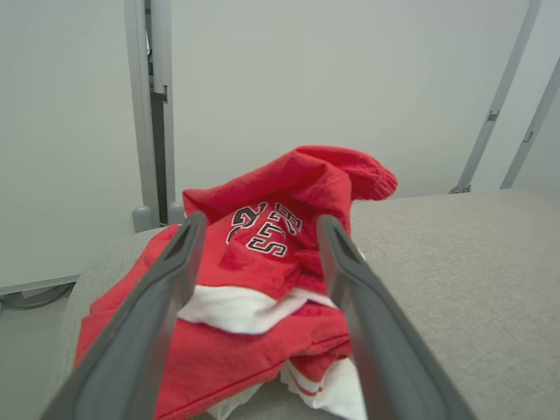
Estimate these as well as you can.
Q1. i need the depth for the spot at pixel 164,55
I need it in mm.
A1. approximately 514 millimeters

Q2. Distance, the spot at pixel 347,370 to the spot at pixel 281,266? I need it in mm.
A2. approximately 83 millimeters

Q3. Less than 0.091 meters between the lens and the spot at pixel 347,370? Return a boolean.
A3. false

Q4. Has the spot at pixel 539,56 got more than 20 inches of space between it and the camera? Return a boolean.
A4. true

